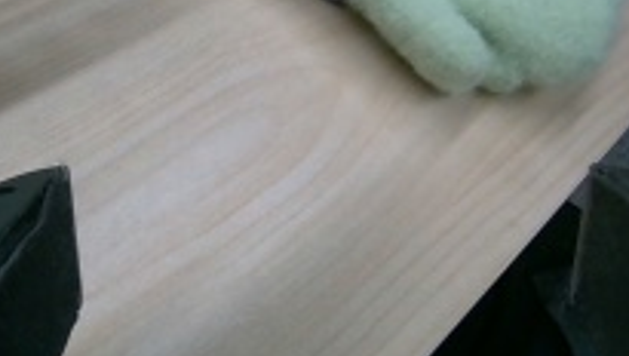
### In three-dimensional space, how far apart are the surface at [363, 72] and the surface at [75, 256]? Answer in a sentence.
The surface at [363, 72] and the surface at [75, 256] are 0.10m apart.

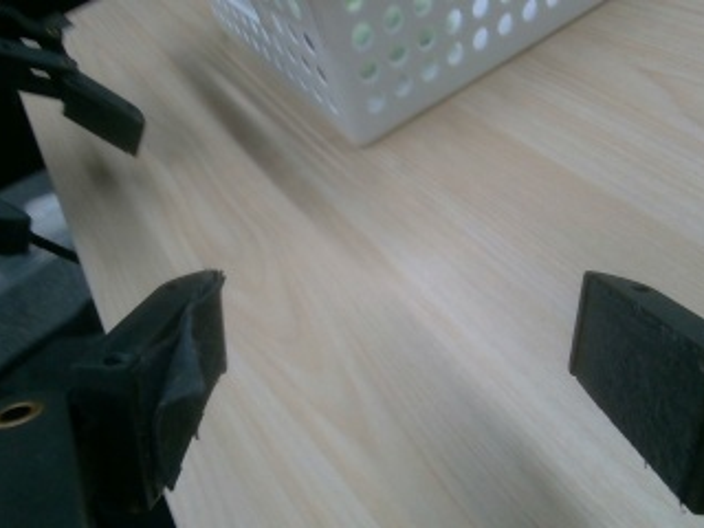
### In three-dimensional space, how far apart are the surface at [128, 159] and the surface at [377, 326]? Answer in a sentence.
The surface at [128, 159] and the surface at [377, 326] are 0.19m apart.

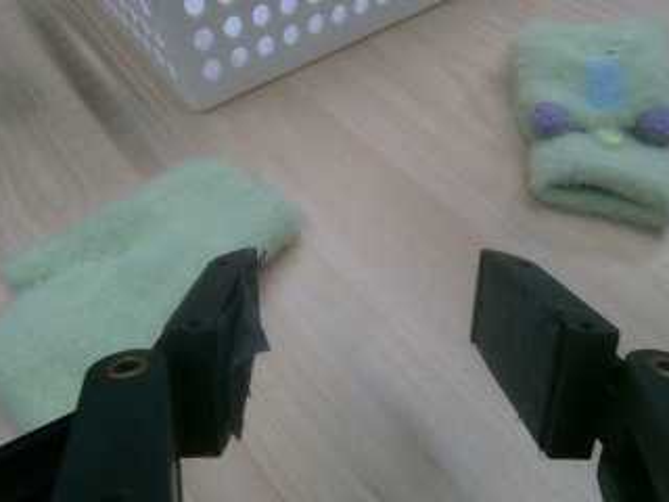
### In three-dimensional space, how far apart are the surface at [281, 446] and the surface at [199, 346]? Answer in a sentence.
The surface at [281, 446] and the surface at [199, 346] are 0.08m apart.

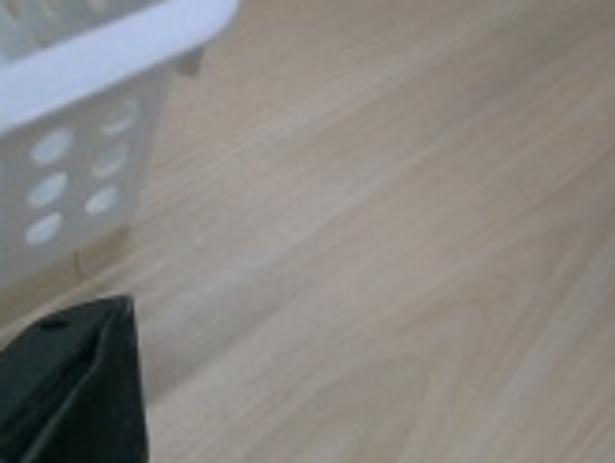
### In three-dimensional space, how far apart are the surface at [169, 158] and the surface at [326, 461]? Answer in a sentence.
The surface at [169, 158] and the surface at [326, 461] are 0.09m apart.

